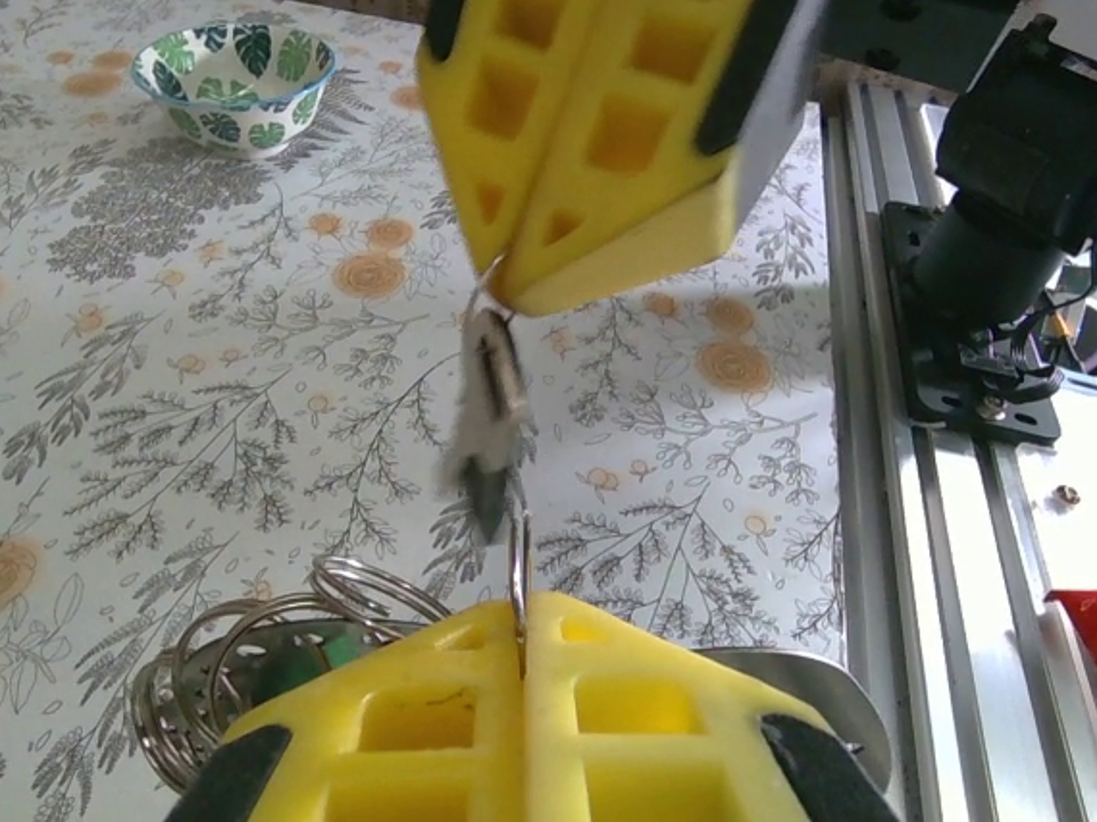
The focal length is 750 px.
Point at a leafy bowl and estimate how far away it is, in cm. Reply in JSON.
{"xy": [241, 85], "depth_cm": 52.0}
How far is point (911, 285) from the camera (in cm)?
42.6
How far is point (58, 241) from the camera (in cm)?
41.5
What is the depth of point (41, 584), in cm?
27.4
